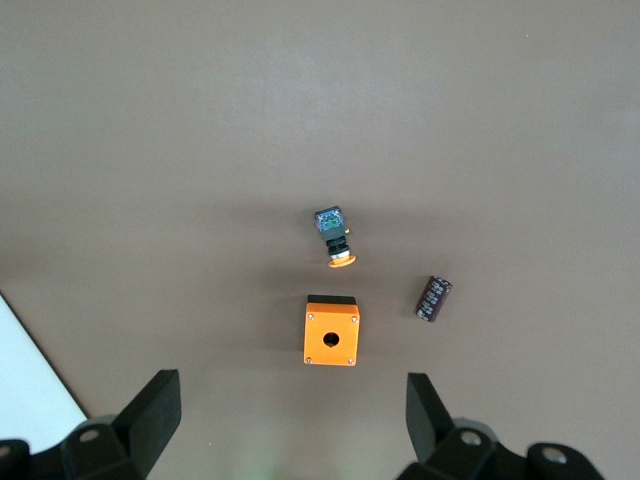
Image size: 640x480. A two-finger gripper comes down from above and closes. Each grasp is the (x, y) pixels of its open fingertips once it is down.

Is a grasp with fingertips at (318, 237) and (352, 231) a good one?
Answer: Yes

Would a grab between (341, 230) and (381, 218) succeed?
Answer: No

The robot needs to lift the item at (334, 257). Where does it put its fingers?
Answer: [[316, 240], [355, 228]]

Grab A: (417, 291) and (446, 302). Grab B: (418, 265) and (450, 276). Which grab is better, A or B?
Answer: A

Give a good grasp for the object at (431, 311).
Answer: [[418, 320], [441, 271]]

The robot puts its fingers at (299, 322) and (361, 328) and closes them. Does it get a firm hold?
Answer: Yes

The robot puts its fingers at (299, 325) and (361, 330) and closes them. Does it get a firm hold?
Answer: Yes

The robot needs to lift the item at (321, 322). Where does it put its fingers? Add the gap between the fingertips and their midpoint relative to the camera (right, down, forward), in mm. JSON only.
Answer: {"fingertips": [[299, 327], [362, 330]], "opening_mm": 90, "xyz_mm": [12, 125, 551]}

